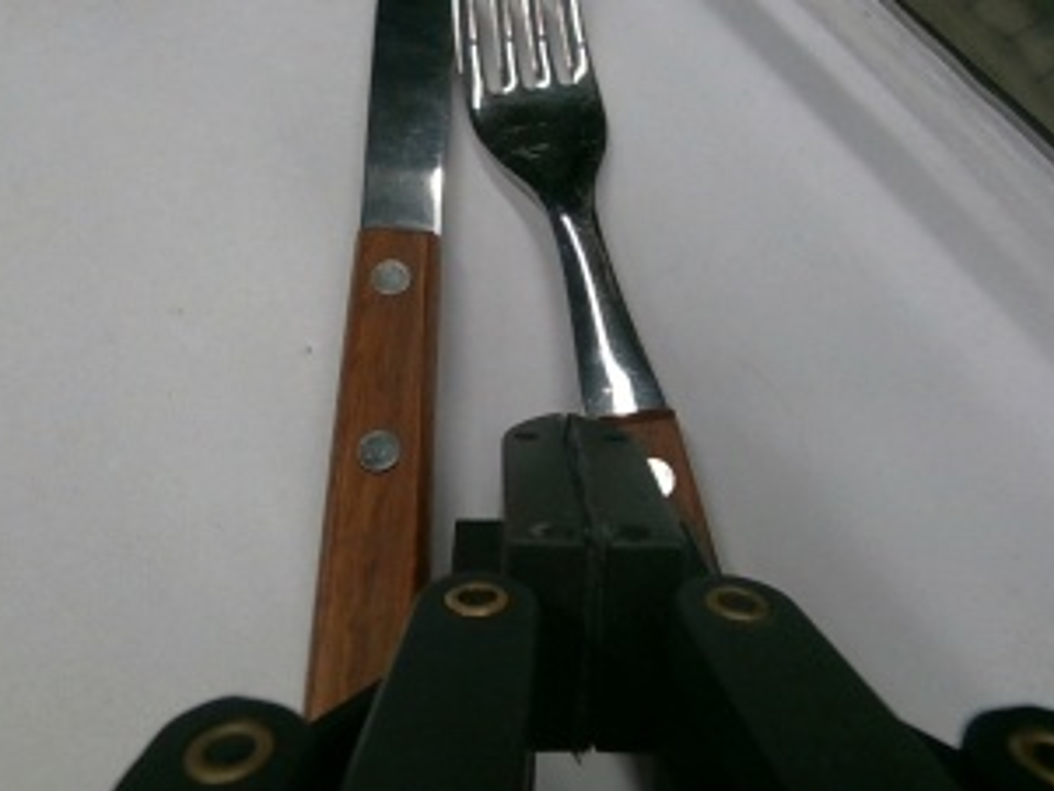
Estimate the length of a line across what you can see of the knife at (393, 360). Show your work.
Actual size: about 1.3 cm
Endpoints: (344, 355), (431, 364)
Size in the image = sqrt((431 - 344)^2 + (364 - 355)^2) = 87 px
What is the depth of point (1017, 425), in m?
0.118
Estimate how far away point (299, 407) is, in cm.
11.6
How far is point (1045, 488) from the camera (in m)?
0.115
